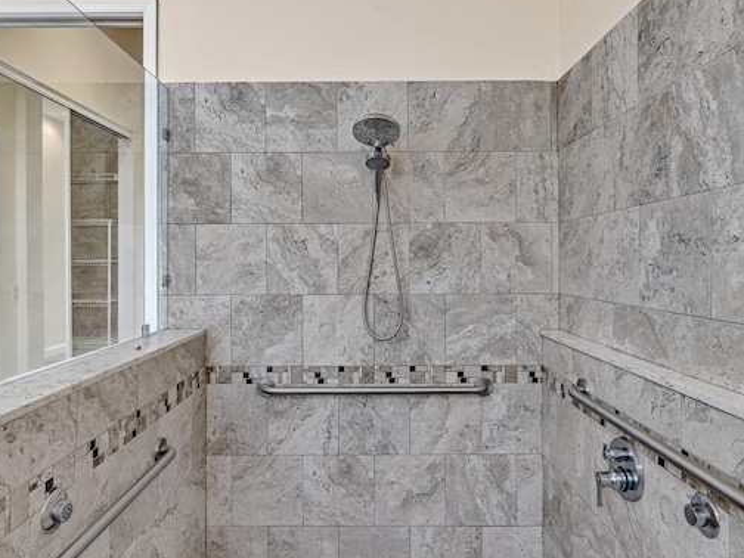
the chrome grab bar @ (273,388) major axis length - 0.94 metres
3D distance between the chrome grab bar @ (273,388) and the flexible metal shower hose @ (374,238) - 0.72 metres
